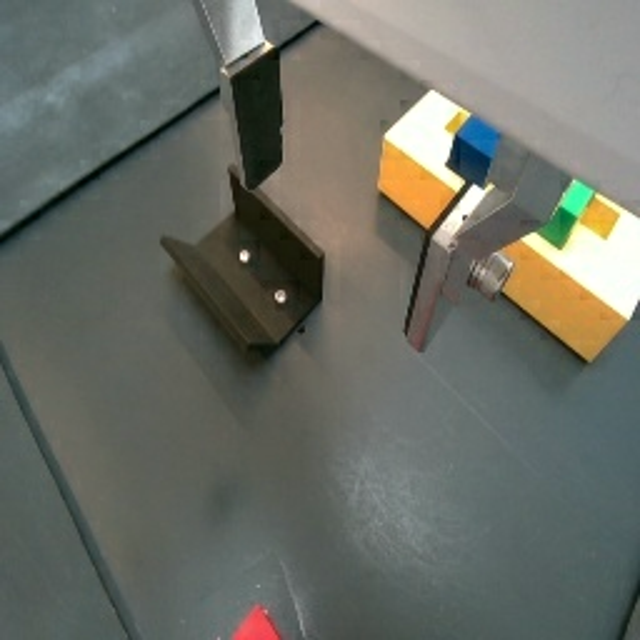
**Please report the distance between the lens and pixel (476, 133).**
~0.332 m.

**Give the depth of pixel (448, 331) relative to the camera.**
~0.345 m.

**Which one is closer up, pixel (473, 503) or pixel (193, 238)?**
Pixel (473, 503).

**What distance is there between pixel (178, 436) and pixel (193, 238)?**
~0.157 m.

**Compute the depth of pixel (83, 76) in camera coordinates.**
~0.417 m.

**Estimate the distance from the camera to pixel (178, 436).**
~0.307 m.

**If you measured straight from pixel (83, 76) to pixel (476, 133) with a ruler, what would you get?**
~0.404 m.

**Report the depth value at pixel (196, 136).**
~0.460 m.

